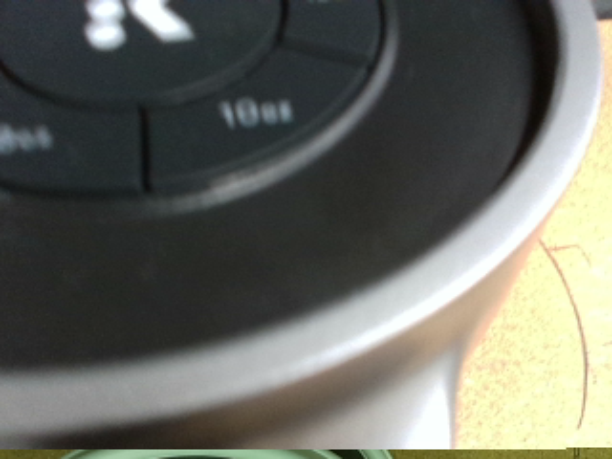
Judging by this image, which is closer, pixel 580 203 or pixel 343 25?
pixel 343 25

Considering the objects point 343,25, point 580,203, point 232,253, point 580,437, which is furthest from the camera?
point 580,203

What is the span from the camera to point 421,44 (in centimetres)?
8.0

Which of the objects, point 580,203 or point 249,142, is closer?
point 249,142

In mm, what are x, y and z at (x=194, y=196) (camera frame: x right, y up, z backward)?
(-13, 4, -64)

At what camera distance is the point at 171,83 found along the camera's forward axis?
0.073m

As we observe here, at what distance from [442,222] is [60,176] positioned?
0.137 feet

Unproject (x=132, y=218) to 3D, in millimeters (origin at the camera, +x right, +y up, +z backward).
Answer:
(-19, 1, -62)

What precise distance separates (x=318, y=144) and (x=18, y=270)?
3.4 centimetres

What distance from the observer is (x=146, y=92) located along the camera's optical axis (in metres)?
0.072

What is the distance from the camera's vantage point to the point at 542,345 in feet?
1.245

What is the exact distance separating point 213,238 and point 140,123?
0.018 meters

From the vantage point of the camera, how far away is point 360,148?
69 mm

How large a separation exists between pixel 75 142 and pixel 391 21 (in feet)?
0.146

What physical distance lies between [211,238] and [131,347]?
1.3 centimetres

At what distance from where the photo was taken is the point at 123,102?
70 millimetres

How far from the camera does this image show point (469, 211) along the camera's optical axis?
65 millimetres

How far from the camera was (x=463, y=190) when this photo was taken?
0.067m

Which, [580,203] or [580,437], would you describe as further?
[580,203]

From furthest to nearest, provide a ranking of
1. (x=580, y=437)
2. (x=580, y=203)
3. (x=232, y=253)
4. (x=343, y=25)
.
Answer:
1. (x=580, y=203)
2. (x=580, y=437)
3. (x=343, y=25)
4. (x=232, y=253)

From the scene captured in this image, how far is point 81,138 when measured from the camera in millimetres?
67

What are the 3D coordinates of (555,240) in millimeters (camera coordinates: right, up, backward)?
(173, -8, -424)

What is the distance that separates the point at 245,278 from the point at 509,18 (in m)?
0.055
